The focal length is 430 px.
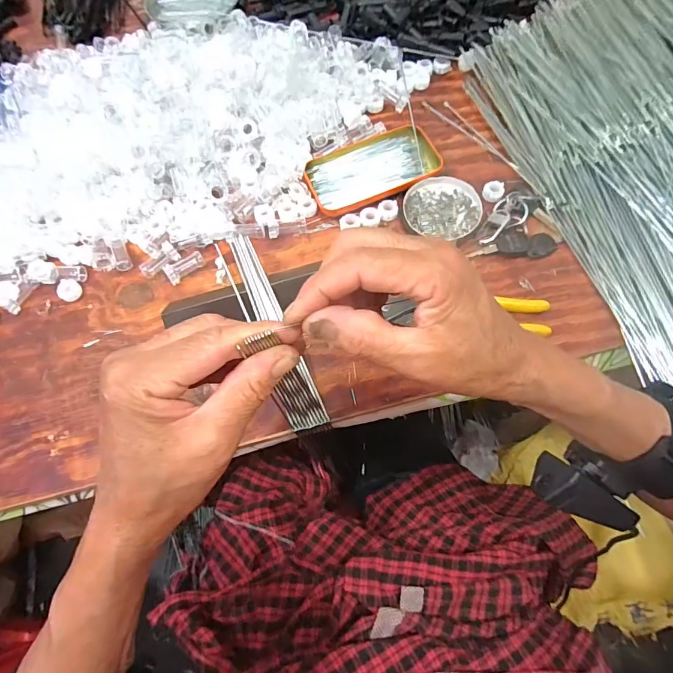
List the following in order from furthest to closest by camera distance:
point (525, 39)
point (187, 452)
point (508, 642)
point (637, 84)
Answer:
point (525, 39) > point (637, 84) > point (508, 642) > point (187, 452)

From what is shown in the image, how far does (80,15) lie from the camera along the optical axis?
0.584 meters

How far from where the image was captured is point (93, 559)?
211mm

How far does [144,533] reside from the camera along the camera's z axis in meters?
0.209

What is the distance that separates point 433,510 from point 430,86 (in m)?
0.523

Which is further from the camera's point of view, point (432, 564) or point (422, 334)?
point (432, 564)

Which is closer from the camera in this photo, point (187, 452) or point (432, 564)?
point (187, 452)

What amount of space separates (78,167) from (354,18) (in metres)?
0.387

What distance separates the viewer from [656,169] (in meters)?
0.433

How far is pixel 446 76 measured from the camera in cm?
54.6

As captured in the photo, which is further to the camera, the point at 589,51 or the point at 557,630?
the point at 589,51

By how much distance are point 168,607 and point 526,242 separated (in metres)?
0.521

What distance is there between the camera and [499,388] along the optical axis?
228 millimetres

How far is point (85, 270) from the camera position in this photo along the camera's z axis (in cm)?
45.4

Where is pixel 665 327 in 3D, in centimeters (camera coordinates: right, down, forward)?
(30.8, -0.9, 40.1)

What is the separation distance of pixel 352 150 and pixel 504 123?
18.0 cm

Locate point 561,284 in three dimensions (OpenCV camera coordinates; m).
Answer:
(0.224, -0.052, 0.427)

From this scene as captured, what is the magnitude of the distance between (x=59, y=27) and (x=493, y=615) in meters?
0.885

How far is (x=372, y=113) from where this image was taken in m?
0.523

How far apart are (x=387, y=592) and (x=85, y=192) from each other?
52.5 cm

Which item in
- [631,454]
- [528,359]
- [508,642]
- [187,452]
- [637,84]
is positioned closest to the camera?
[187,452]

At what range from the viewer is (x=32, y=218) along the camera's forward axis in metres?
0.466

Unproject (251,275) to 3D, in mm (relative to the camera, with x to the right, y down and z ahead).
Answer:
(-82, -59, 412)
